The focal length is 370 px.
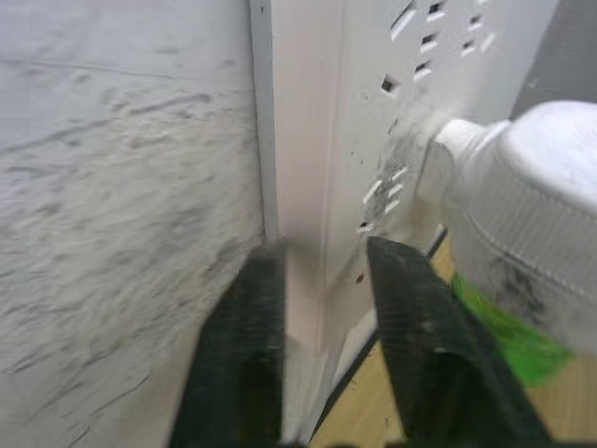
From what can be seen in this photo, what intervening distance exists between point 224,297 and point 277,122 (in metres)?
0.040

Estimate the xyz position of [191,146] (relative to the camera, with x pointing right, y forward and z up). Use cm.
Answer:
(-2.5, 8.3, 1.7)

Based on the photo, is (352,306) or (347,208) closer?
(347,208)

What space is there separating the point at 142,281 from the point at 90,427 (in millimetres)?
45

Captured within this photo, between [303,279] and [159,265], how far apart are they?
0.040 m

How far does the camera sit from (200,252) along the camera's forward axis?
10.1 centimetres

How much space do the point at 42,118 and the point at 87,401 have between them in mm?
73

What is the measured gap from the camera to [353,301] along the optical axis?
0.423 ft

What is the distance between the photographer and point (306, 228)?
0.095 m

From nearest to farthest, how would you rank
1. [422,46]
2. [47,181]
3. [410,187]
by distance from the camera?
1. [47,181]
2. [422,46]
3. [410,187]

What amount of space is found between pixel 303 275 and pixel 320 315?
0.051 feet

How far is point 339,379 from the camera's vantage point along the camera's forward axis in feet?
1.061

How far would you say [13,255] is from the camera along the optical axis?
0.064m

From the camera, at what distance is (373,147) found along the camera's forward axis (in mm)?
91

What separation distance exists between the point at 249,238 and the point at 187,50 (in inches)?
2.28

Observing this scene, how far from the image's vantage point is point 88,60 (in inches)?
2.36

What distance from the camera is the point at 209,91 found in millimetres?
80

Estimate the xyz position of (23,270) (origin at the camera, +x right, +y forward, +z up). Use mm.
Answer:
(-51, 67, -9)

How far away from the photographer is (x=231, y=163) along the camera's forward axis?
96mm

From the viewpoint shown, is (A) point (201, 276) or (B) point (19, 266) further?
(A) point (201, 276)

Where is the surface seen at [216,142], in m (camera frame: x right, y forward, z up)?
(-0.020, 0.088, 0.020)

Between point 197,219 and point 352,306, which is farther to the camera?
point 352,306

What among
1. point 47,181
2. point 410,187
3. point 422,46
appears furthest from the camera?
point 410,187
